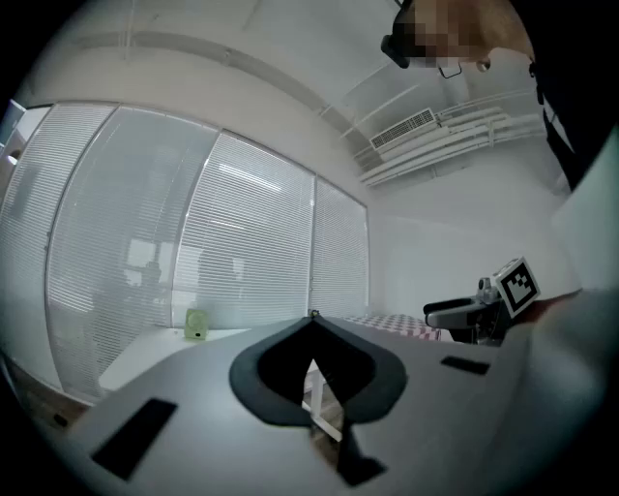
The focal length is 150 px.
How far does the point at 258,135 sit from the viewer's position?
1.04 meters

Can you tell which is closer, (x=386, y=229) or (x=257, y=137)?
(x=257, y=137)

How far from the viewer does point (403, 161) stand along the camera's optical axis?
1459 millimetres

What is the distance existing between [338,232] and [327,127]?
1.46 meters

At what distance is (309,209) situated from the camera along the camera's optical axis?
1.32m

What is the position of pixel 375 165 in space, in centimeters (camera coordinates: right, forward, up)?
(93.7, 183.5, 118.5)

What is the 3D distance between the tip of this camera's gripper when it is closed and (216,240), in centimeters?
95.6

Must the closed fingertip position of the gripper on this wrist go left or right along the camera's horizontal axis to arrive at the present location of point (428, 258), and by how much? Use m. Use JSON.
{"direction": "right", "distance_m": 1.349}

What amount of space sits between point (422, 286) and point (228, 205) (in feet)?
6.74

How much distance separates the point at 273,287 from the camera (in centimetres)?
104.4

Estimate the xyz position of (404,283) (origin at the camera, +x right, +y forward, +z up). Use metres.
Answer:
(1.155, 1.584, -0.440)

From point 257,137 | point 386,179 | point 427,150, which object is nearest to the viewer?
point 257,137

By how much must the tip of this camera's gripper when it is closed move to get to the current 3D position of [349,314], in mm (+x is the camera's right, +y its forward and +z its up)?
(423, 1389, -685)

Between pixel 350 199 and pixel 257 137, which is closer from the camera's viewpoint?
pixel 257 137

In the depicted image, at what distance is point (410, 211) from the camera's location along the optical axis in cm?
163.3

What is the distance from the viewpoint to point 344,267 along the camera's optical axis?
4.998 ft

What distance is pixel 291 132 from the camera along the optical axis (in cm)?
125.7

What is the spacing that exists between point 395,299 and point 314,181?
1.69 m

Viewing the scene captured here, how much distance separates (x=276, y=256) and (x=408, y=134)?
6.345 feet

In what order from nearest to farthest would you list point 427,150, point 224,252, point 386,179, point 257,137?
1. point 224,252
2. point 257,137
3. point 427,150
4. point 386,179

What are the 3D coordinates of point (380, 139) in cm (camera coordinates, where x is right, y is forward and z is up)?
(86.3, 145.9, 132.7)

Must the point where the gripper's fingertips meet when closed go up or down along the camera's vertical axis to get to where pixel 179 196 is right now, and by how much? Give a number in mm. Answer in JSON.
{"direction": "up", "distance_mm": 373}

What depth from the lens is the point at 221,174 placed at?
87.4 cm

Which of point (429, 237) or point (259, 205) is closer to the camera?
point (259, 205)

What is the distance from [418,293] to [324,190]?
5.215 ft

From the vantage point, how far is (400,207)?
1738mm

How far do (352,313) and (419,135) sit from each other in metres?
2.18
